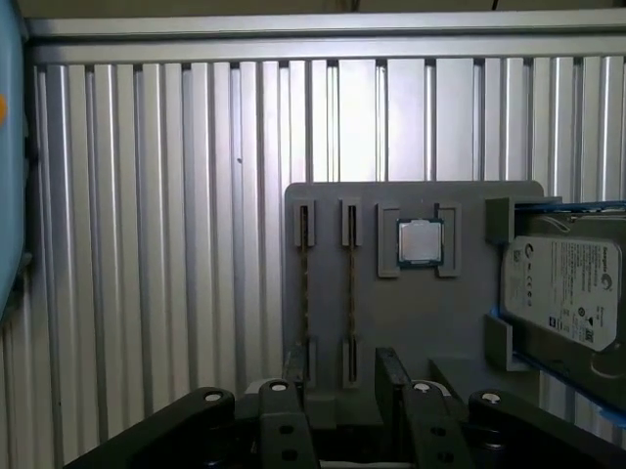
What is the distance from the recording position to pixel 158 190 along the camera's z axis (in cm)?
31.7

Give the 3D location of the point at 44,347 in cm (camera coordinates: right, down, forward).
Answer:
(-22.9, 9.2, 32.5)

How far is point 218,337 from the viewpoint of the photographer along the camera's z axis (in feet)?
1.057

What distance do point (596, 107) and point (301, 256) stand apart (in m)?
0.266

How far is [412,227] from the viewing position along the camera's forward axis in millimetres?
296

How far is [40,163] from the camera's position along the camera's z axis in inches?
12.46

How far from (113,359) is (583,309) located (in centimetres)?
34.4

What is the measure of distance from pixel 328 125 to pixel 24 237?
0.826ft

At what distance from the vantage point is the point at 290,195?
0.309 meters

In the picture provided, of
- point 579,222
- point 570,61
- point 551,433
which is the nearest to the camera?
point 551,433

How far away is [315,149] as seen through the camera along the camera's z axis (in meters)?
0.313

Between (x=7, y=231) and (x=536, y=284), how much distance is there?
1.246 feet

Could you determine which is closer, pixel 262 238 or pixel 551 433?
pixel 551 433

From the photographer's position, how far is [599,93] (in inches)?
12.11

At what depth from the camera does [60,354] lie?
0.325 m

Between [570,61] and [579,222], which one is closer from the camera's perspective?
[579,222]

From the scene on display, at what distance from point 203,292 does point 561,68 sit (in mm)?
342

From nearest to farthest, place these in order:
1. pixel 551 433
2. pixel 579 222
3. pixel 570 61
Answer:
pixel 551 433
pixel 579 222
pixel 570 61

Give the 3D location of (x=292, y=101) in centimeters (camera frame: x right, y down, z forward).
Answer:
(-1.7, -11.2, 31.2)

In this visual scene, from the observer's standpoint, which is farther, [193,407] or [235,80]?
[235,80]

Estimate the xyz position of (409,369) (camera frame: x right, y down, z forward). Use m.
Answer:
(0.078, 0.106, 0.313)

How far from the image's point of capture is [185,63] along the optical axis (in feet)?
1.025
